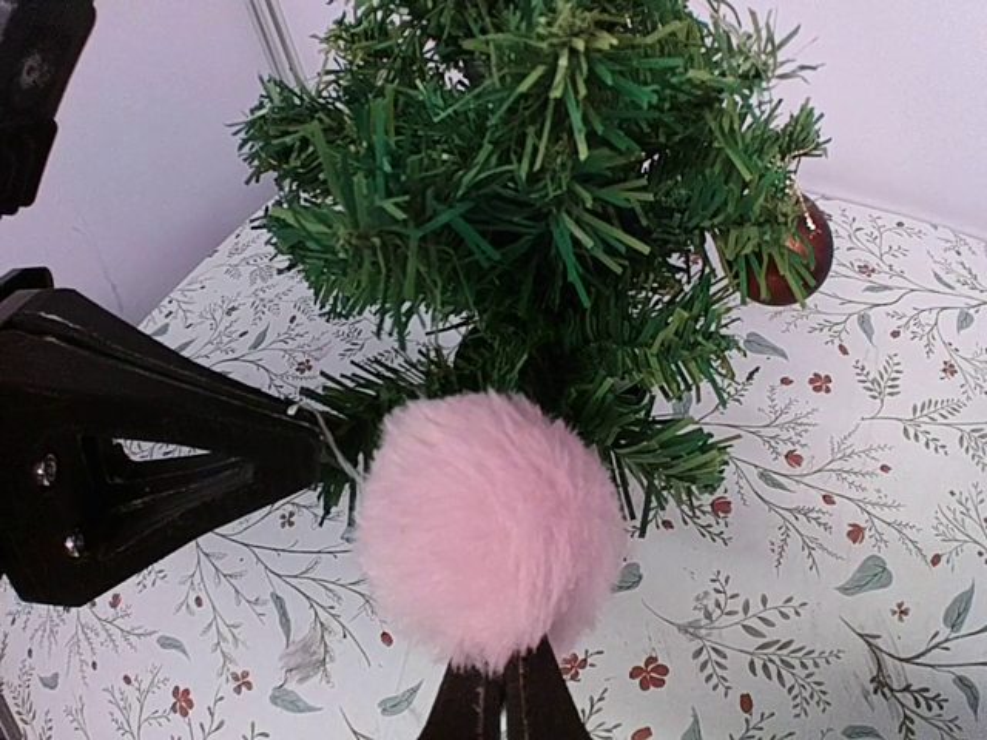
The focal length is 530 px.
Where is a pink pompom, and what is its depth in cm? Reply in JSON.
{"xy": [491, 528], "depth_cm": 7.6}
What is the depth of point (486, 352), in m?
0.141
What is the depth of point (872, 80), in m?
0.324
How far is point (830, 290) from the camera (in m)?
0.330
